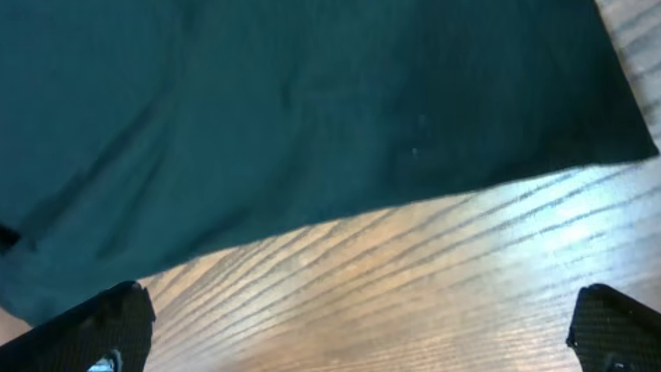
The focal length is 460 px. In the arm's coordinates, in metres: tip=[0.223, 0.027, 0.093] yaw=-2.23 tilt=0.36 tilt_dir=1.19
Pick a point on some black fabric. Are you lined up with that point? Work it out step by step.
Black fabric: pixel (231, 66)
Spot straight below the gripper: (452, 107)
Offset right in the picture ≈ -0.102 m
Offset up in the picture ≈ 0.003 m
Picture right, in the arm's axes = (cos(yaw), sin(yaw)) = (cos(-2.23), sin(-2.23)) = (-0.612, -0.790)
Picture up, in the arm's axes = (-sin(yaw), cos(yaw)) = (0.790, -0.612)
Move = offset right · picture right + offset up · picture up = -0.102 · (-0.612, -0.790) + 0.003 · (0.790, -0.612) = (0.065, 0.079) m
Target = tip + move = (0.223, 0.027) + (0.065, 0.079) = (0.288, 0.106) m
Distance to move = √(0.065² + 0.079²) = 0.102 m
Lined up (within 0.02 m)? 0.102 ≥ 0.02, so no
